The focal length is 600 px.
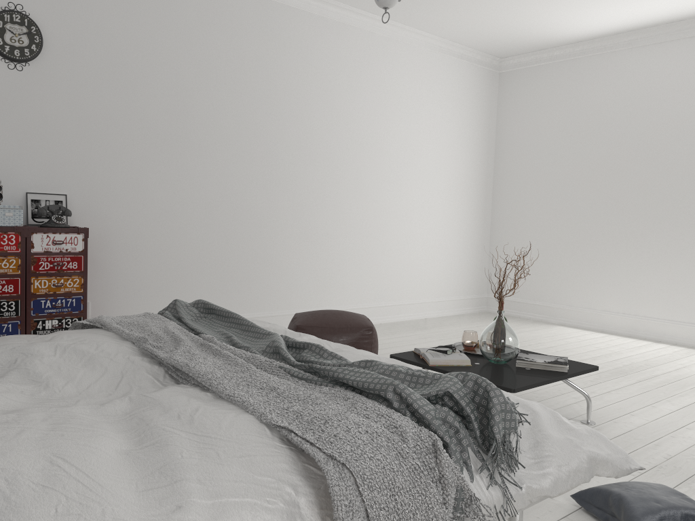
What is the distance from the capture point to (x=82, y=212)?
13.9ft

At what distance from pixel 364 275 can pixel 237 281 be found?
1448 millimetres

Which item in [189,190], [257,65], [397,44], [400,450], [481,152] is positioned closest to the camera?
[400,450]

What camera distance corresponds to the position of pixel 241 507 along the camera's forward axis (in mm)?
1160

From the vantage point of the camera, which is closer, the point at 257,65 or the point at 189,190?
the point at 189,190

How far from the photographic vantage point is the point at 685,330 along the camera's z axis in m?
5.69

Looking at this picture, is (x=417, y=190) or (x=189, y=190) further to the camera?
(x=417, y=190)

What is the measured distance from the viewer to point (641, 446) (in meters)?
2.97

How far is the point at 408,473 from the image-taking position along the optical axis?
1.33 meters

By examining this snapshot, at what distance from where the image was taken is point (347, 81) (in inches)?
225

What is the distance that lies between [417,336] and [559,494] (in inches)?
154

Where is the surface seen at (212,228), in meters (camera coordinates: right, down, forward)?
(-1.10, -0.26, 4.92)

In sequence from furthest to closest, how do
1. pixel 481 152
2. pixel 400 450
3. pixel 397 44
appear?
pixel 481 152
pixel 397 44
pixel 400 450

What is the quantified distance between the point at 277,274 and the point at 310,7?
7.87ft

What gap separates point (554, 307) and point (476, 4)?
3.32m

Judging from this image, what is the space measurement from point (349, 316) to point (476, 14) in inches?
132

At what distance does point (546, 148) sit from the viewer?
6772 mm

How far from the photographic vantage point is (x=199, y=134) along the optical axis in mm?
4780

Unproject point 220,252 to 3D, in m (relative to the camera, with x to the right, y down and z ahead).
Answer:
(-1.05, -0.07, 4.98)

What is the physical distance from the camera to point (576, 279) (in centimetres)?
652

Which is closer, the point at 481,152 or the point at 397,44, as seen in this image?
the point at 397,44

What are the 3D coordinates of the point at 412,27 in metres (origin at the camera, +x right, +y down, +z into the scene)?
(0.66, -2.36, 6.10)

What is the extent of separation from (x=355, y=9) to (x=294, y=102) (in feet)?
3.65
